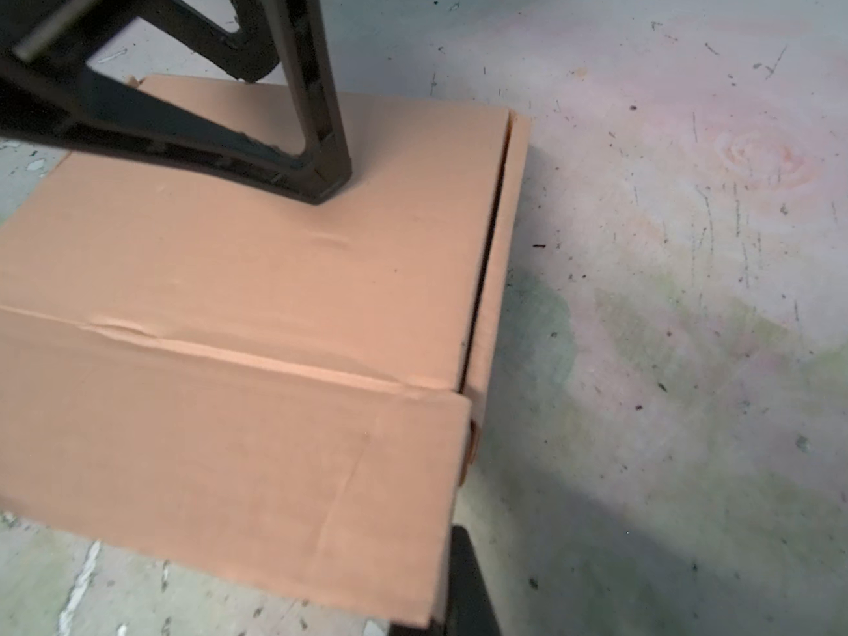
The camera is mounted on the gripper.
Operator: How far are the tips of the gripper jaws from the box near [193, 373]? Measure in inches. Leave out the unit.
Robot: 2.5
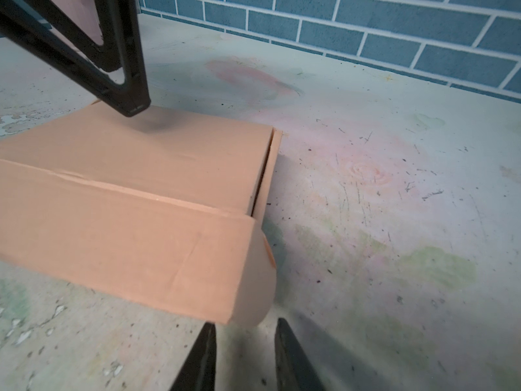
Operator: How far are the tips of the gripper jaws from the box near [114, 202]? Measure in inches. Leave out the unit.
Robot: 2.9
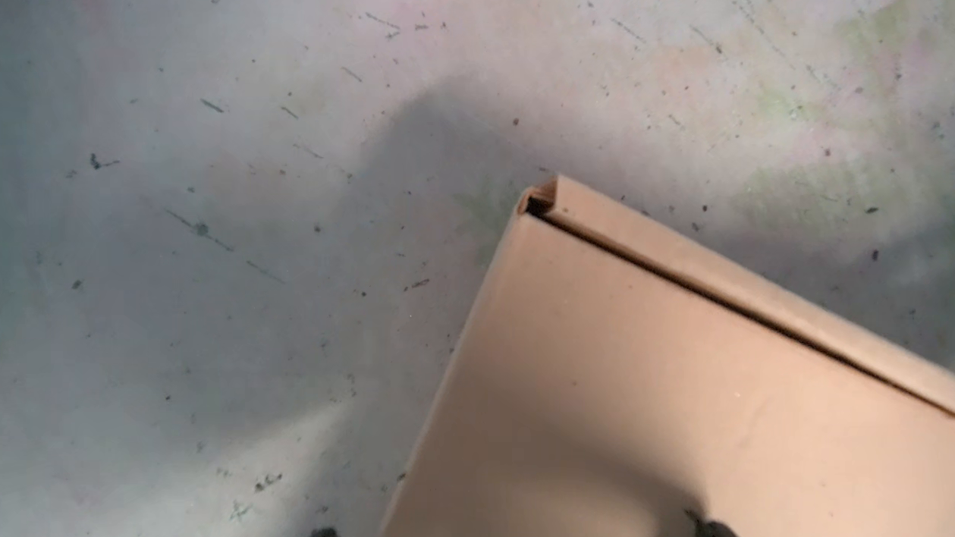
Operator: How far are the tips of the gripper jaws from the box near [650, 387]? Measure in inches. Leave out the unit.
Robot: 1.4
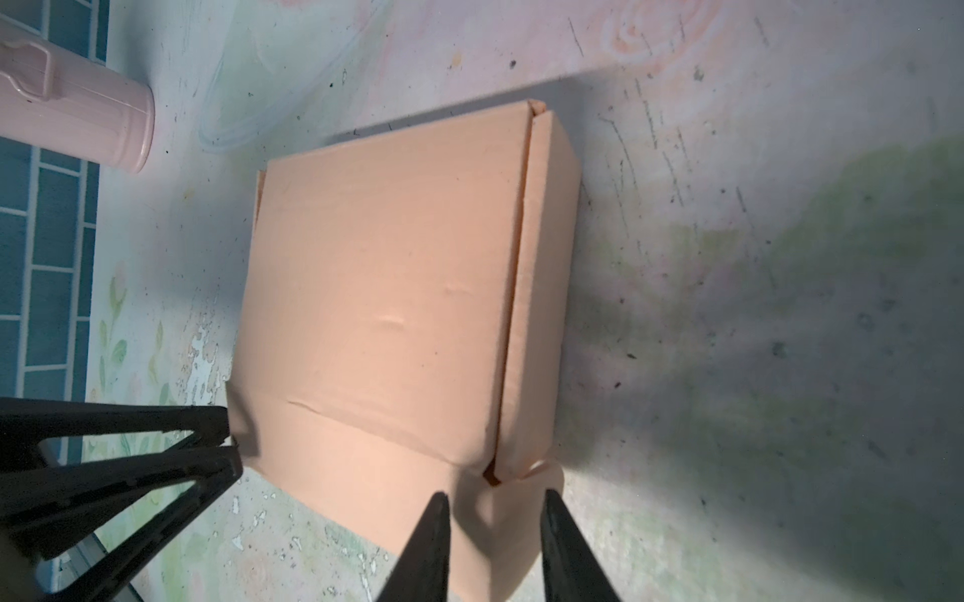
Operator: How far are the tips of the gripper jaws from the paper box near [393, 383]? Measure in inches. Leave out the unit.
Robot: 1.8
